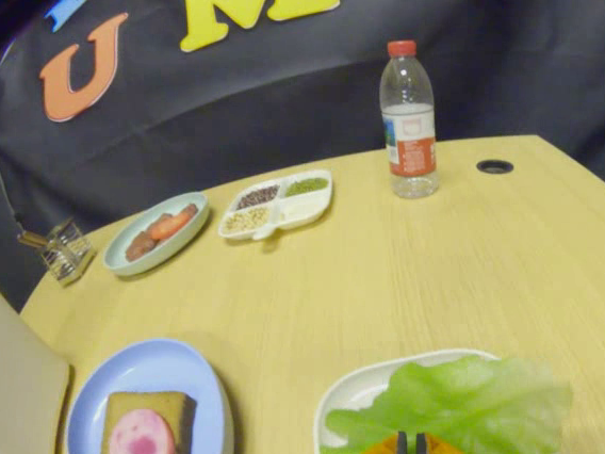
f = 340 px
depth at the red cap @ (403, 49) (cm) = 33.2
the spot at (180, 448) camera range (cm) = 19.2
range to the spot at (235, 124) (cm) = 74.7
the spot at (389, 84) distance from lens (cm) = 36.2
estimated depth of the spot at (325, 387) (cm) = 22.6
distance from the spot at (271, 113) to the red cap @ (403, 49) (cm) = 43.9
